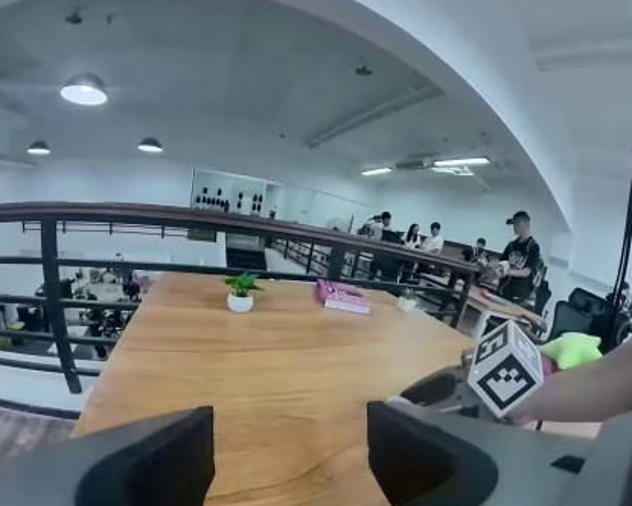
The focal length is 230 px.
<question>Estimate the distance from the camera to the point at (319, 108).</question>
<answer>14.7 feet.</answer>
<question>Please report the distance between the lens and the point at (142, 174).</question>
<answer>16.2 feet.</answer>
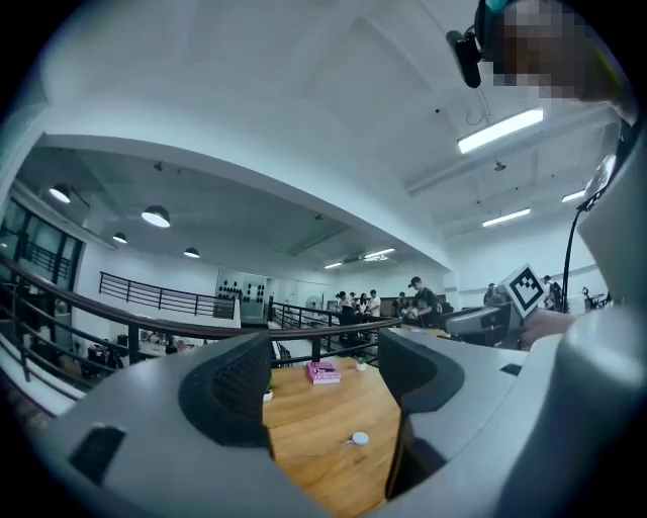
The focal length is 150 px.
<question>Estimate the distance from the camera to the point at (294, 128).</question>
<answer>4.7 feet.</answer>
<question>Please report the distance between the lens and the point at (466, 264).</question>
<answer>12.3 feet.</answer>
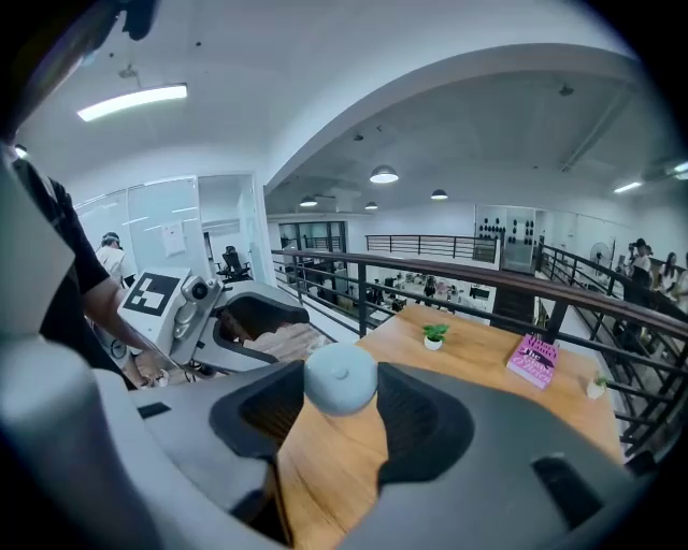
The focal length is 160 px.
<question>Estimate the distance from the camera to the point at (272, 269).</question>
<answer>8.9 feet.</answer>
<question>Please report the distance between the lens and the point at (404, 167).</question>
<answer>14.4 feet.</answer>
